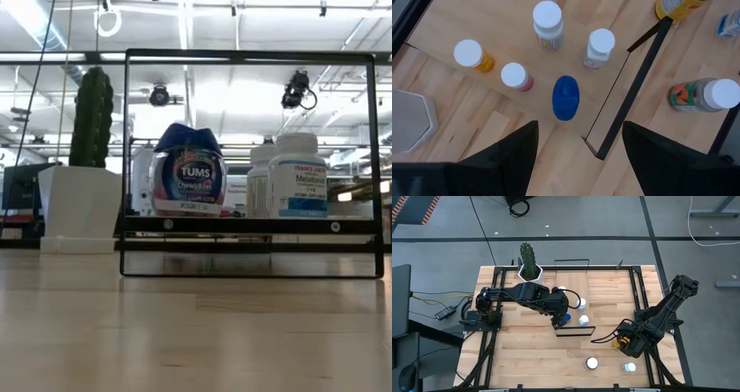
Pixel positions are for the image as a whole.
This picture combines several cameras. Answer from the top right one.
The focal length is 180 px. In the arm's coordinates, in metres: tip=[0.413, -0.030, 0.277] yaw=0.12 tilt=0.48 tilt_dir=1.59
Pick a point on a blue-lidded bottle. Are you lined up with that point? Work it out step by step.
Blue-lidded bottle: pixel (566, 97)
Spot straight below the gripper: (566, 124)
Error right in the picture ~ -0.004 m
Error up in the picture ~ 0.041 m
Picture right, in the arm's axes = (cos(yaw), sin(yaw)) = (cos(0.12), sin(0.12)) = (0.993, 0.120)
Picture up, in the arm's axes = (-sin(yaw), cos(yaw)) = (-0.120, 0.993)
Move = error right * picture right + error up * picture up = -0.004 * (0.993, 0.120) + 0.041 * (-0.120, 0.993) = (-0.009, 0.040) m
New position = tip + move = (0.413, -0.030) + (-0.009, 0.040) = (0.404, 0.010) m
Distance to move = sqrt((-0.009)**2 + 0.040**2) = 0.041 m
Lined up (within 0.02 m)? 0.041 >= 0.02, so no
